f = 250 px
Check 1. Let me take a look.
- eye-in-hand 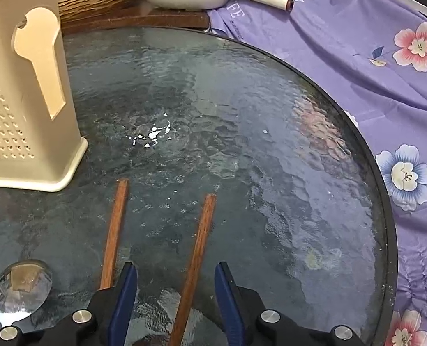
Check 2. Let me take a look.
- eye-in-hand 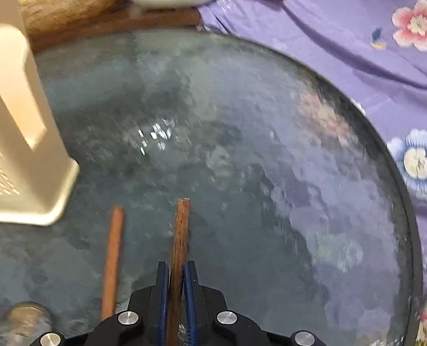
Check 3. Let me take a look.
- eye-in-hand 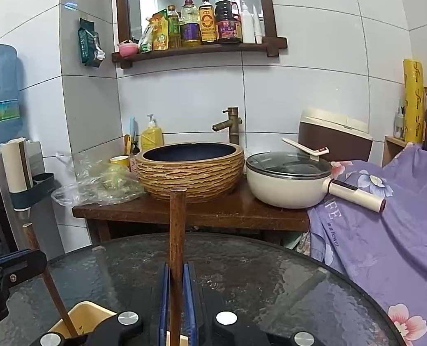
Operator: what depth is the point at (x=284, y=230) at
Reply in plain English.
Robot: Measured from the camera, the point at (x=284, y=230) is 28.6 in away.
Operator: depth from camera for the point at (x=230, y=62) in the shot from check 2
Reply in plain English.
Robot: Looking through the camera, the point at (x=230, y=62) in the shot from check 2 is about 13.2 in away.
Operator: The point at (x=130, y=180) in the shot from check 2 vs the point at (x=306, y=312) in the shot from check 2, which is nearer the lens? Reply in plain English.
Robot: Checking the point at (x=130, y=180) in the shot from check 2 against the point at (x=306, y=312) in the shot from check 2, the one with less depth is the point at (x=306, y=312) in the shot from check 2.
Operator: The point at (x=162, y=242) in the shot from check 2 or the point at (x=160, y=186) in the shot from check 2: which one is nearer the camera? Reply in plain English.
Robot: Depth-wise, of the point at (x=162, y=242) in the shot from check 2 and the point at (x=160, y=186) in the shot from check 2, the nearer is the point at (x=162, y=242) in the shot from check 2.
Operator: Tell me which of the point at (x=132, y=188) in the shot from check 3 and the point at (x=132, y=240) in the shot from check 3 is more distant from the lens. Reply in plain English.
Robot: Checking the point at (x=132, y=188) in the shot from check 3 against the point at (x=132, y=240) in the shot from check 3, the farther from the camera turns out to be the point at (x=132, y=188) in the shot from check 3.
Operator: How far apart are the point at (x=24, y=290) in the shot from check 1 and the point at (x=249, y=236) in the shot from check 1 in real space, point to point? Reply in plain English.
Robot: Going straight from the point at (x=24, y=290) in the shot from check 1 to the point at (x=249, y=236) in the shot from check 1 covers 6.1 in.
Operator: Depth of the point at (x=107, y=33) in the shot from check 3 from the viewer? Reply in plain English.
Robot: In camera coordinates, the point at (x=107, y=33) in the shot from check 3 has a depth of 39.8 in.
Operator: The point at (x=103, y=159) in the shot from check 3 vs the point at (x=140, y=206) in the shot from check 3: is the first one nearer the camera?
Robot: No.
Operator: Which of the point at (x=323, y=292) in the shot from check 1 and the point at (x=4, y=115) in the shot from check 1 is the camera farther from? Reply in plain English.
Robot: Comparing the point at (x=4, y=115) in the shot from check 1 and the point at (x=323, y=292) in the shot from check 1, the more distant object is the point at (x=323, y=292) in the shot from check 1.
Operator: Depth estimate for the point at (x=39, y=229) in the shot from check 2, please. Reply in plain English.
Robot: The distance from the camera to the point at (x=39, y=229) in the shot from check 2 is 5.8 in.
